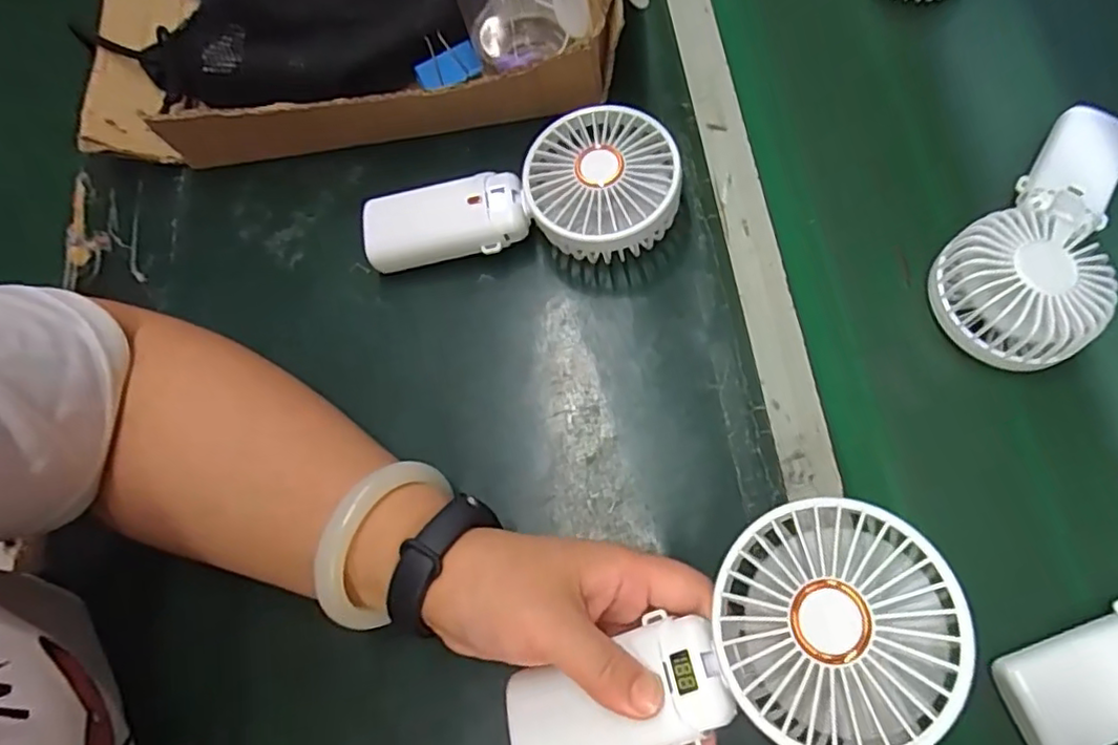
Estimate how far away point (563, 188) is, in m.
0.357
